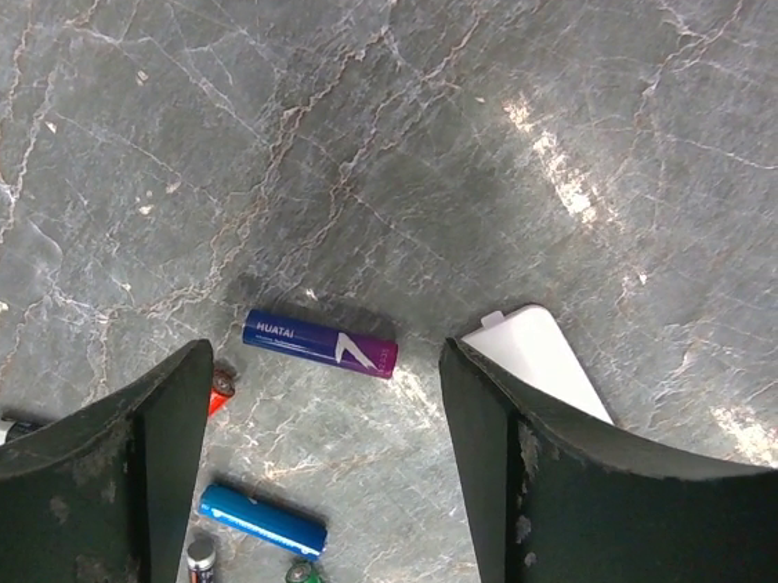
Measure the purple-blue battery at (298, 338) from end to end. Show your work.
True size ≈ 4.3 cm
Endpoints: (245, 326), (394, 361)
Apparent size = √((394 − 245)² + (361 − 326)²) = 153 px
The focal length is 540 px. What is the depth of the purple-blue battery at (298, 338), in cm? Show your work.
Depth = focal length × true size ÷ apparent size = 540 × 4.3 ÷ 153 = 15.2 cm
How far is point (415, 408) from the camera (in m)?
0.16
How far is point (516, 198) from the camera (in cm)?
13.5
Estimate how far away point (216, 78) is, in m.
0.14
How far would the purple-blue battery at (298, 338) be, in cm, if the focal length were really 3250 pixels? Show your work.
Depth = focal length × true size ÷ apparent size = 3250 × 4.3 ÷ 153 = 91.3 cm
